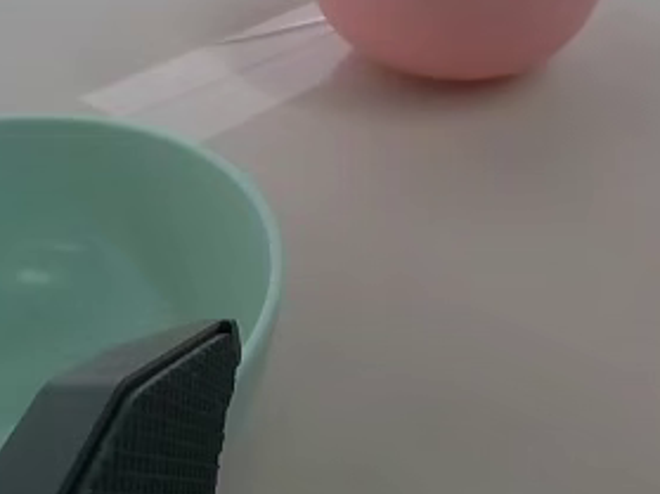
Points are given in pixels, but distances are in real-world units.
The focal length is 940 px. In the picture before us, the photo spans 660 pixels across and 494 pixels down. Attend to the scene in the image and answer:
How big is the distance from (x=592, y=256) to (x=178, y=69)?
0.624ft

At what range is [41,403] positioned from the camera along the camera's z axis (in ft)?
0.261

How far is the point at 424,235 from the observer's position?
0.297 metres

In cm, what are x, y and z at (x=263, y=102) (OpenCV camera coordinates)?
(-2.4, -5.5, 36.5)

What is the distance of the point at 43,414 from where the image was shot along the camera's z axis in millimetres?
78

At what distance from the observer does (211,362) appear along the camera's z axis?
0.095 meters

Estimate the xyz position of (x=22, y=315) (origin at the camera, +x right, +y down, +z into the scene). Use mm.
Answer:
(-78, 18, 253)

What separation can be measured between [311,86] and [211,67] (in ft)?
0.144

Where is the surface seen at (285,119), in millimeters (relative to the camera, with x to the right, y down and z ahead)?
(-16, -48, 355)

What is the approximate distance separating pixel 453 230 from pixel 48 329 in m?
0.124

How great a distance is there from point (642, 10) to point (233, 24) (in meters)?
0.189

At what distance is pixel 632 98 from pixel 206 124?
16.7 centimetres

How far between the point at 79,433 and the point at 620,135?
0.302m

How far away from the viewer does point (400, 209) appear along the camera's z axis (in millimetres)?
308

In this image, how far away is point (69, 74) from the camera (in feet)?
1.269

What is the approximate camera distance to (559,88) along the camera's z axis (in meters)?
0.369

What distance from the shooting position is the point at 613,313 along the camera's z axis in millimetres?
265

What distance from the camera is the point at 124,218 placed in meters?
0.252
